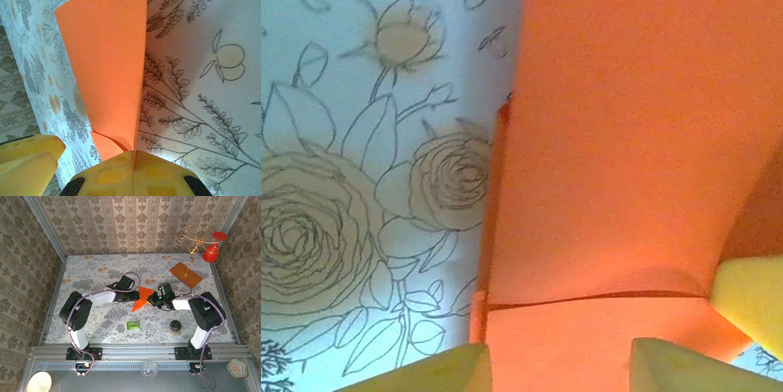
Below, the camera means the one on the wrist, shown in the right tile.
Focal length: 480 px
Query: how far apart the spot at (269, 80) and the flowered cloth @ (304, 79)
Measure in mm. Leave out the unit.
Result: 7
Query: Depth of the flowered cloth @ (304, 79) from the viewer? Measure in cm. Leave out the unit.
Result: 11.3
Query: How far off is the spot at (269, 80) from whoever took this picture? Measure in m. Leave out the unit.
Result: 0.111
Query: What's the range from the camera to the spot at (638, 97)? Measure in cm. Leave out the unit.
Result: 14.0
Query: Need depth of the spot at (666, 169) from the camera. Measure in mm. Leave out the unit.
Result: 145
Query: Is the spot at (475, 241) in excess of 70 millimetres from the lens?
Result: yes
